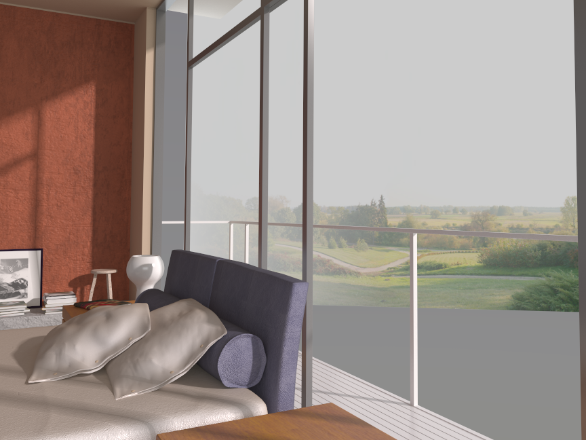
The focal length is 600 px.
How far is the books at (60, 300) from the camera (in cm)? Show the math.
Endpoints: (44, 301), (76, 299)
Real span: about 29.6 cm
Span in the image = sqrt((76 - 44)^2 + (301 - 299)^2) = 32 px
Distance from the camera = focal length * real span / span in the image = 600 * 29.6 / 32 = 555.0 cm
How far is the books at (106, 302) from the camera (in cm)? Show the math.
Endpoints: (77, 307), (132, 301)
Real span: about 36.0 cm
Span in the image = sqrt((132 - 77)^2 + (307 - 301)^2) = 55 px
Distance from the camera = focal length * real span / span in the image = 600 * 36.0 / 55 = 392.7 cm
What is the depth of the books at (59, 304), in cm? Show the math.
Endpoints: (45, 304), (73, 303)
Real span: about 26.1 cm
Span in the image = sqrt((73 - 45)^2 + (304 - 303)^2) = 28 px
Distance from the camera = focal length * real span / span in the image = 600 * 26.1 / 28 = 559.3 cm
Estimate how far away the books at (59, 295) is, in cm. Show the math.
Endpoints: (43, 295), (75, 294)
Real span: about 29.5 cm
Span in the image = sqrt((75 - 43)^2 + (295 - 294)^2) = 32 px
Distance from the camera = focal length * real span / span in the image = 600 * 29.5 / 32 = 553.1 cm
